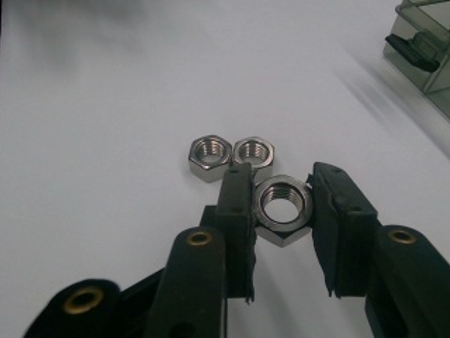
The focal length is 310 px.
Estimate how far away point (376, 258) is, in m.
0.068
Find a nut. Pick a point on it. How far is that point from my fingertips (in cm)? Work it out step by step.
Where the fingertips would meet: pixel (281, 186), depth ≈ 11.2 cm
Nut: pixel (210, 151), depth ≈ 16.0 cm
Forward = object depth - fingertip depth = 16.0 - 11.2 = 4.8 cm
Right of the fingertips ≈ -3.3 cm
Down from the fingertips ≈ -1.6 cm
Total distance = √(forward² + right² + down²) = √(4.8² + (-3.3)² + (-1.6)²) = 6.0 cm
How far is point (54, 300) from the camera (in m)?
0.055
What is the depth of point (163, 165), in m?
0.161
